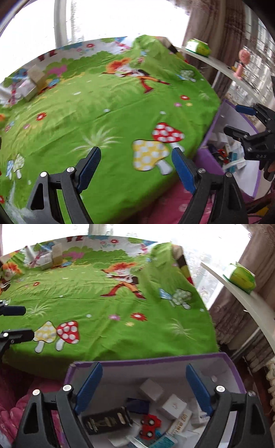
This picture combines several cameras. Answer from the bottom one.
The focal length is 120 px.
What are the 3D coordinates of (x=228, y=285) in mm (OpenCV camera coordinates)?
(318, -175, 313)

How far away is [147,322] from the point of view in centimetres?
25.3

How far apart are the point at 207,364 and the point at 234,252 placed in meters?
0.769

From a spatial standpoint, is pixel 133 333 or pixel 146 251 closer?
pixel 133 333

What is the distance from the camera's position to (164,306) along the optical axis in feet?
0.908

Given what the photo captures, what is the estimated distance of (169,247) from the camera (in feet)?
1.139

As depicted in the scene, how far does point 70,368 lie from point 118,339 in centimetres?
9.4

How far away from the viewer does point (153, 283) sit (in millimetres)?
321

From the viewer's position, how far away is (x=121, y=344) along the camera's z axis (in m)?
0.203

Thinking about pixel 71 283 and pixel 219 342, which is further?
pixel 219 342

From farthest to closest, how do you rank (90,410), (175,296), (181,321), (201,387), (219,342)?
1. (219,342)
2. (175,296)
3. (181,321)
4. (90,410)
5. (201,387)

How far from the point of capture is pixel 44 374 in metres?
0.184

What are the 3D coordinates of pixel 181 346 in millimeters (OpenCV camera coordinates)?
(83, 21, 221)

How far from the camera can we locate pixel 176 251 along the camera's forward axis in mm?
322

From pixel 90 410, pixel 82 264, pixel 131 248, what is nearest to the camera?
pixel 90 410

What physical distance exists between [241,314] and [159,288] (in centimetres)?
88.5

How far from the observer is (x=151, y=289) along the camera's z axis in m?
0.318

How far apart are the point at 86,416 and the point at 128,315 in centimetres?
21.9

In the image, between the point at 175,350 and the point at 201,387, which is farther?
the point at 175,350

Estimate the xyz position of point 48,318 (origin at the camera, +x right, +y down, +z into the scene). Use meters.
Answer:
(-0.199, -0.034, 0.218)

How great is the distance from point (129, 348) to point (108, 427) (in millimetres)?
144

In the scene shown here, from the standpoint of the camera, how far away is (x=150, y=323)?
25.4 cm

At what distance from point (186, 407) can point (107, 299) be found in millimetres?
325
